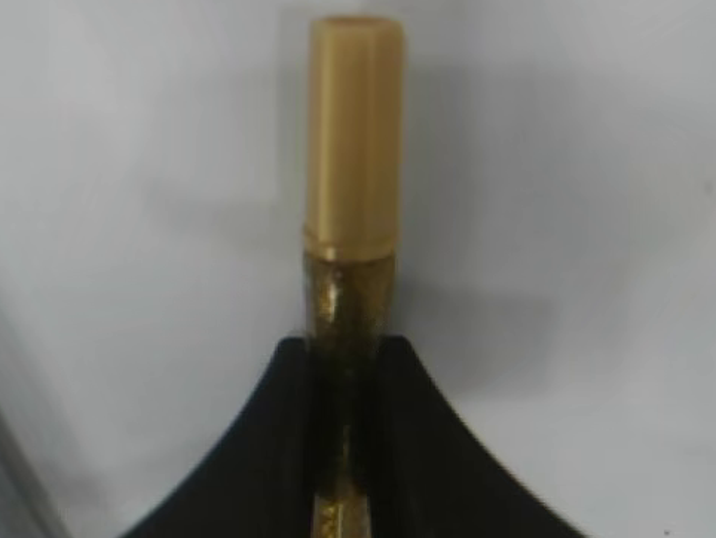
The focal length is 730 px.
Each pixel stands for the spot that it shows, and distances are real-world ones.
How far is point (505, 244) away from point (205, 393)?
57mm

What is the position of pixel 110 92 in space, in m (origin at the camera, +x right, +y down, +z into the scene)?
(-0.036, -0.026, 0.105)

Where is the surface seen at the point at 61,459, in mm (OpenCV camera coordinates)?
(-53, 34, 133)

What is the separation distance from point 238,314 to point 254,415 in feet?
0.10

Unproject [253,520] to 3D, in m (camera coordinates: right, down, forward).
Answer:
(-0.010, 0.024, 0.072)

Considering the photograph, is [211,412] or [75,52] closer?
[75,52]

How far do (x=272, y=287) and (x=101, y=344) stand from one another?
0.100 feet

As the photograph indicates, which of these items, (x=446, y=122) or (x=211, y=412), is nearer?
(x=446, y=122)

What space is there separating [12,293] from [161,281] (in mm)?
24

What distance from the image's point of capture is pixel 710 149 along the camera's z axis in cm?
11.1

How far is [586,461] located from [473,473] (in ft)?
0.21

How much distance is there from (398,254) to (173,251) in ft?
0.12

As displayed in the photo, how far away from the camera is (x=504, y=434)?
13.3cm

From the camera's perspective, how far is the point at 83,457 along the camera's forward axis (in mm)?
133

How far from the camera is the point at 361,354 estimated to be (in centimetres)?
10.8

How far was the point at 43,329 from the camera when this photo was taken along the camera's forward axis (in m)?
0.12

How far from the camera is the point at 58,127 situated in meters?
0.11

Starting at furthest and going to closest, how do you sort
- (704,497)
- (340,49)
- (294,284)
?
(704,497)
(294,284)
(340,49)

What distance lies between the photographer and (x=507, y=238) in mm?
117

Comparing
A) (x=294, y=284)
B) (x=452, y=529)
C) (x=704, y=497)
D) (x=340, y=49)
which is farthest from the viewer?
(x=704, y=497)

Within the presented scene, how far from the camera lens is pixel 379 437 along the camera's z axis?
0.323 ft

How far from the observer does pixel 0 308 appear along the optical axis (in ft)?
0.39

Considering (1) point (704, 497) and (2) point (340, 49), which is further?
(1) point (704, 497)
